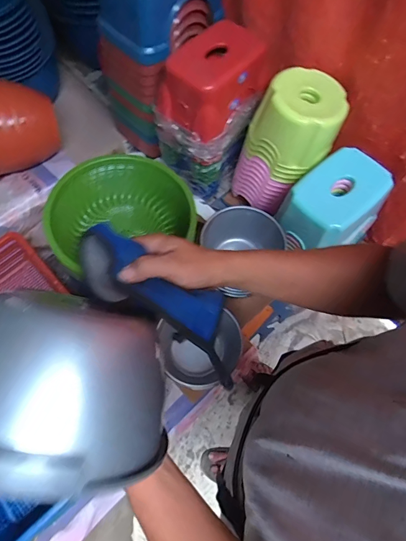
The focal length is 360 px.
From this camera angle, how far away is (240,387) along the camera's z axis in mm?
1266

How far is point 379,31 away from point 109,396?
2.656 feet

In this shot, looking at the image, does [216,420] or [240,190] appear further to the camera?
[216,420]

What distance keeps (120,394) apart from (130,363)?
1.10 inches

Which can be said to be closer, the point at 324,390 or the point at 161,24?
the point at 324,390

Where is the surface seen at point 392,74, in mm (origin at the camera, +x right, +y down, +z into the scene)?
(380, -394, 716)

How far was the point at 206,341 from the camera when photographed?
1.106ft

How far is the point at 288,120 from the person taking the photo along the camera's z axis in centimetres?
76.6

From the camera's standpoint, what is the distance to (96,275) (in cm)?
33.1

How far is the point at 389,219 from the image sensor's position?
0.950 m

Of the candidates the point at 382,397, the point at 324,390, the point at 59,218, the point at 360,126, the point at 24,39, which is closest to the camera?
the point at 382,397

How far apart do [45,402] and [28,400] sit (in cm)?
1.2

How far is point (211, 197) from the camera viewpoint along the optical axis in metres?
1.068

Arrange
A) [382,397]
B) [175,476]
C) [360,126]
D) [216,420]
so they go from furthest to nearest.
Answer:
1. [216,420]
2. [360,126]
3. [175,476]
4. [382,397]

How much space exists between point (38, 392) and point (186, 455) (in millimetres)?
1057

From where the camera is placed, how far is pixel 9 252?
88.1cm

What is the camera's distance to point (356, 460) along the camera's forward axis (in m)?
0.232

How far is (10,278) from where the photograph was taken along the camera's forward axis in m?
0.908

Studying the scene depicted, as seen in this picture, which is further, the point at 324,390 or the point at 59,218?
the point at 59,218

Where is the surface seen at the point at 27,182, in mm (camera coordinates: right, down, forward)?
(-521, -261, 1050)

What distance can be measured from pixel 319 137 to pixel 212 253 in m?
0.556

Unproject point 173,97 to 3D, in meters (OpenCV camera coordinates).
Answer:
(-0.069, -0.402, 0.824)

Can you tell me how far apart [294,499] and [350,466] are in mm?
68
